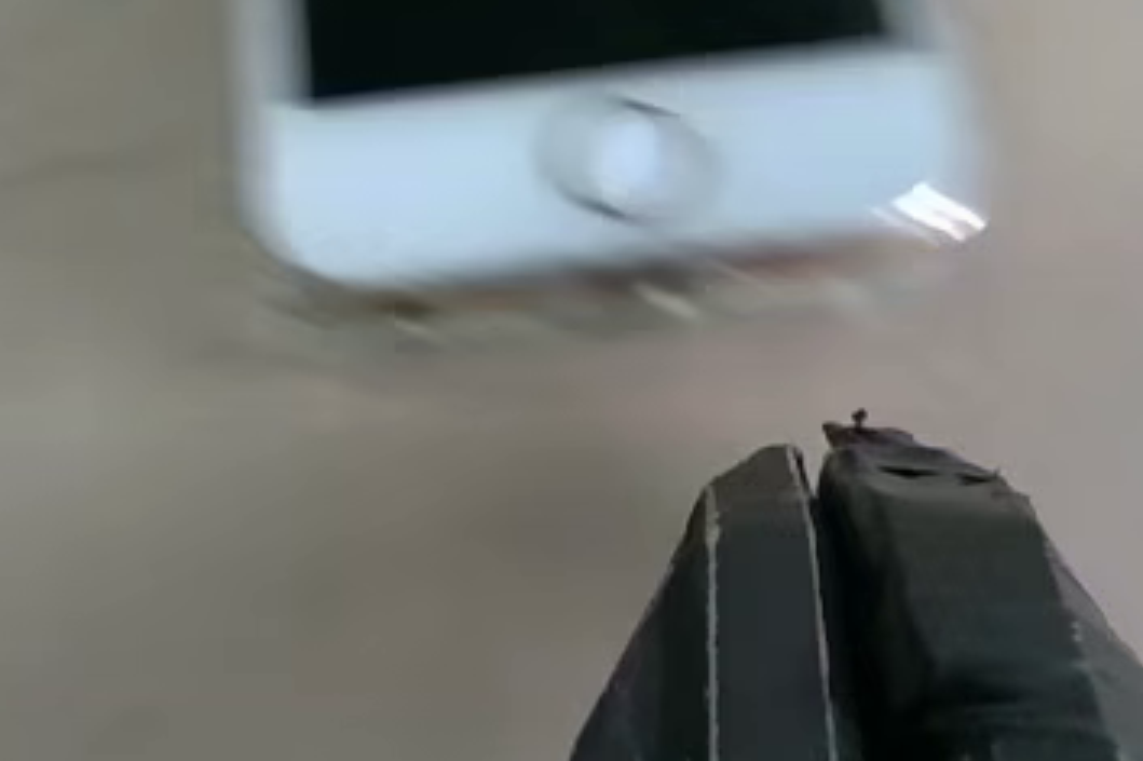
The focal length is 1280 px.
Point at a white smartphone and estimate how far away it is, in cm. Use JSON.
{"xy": [739, 50], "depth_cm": 11.0}
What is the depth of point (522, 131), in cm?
10.4
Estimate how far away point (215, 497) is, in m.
0.107
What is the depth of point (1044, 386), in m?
0.119
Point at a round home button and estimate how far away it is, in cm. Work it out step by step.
Pixel: (629, 157)
Opposite edges: (549, 136), (707, 183)
Span in the image = sqrt((707 - 549)^2 + (183 - 136)^2) = 165 px
True span: about 1.3 cm
Depth = focal length * true span / span in the image = 1280 * 1.3 / 165 = 10.1 cm
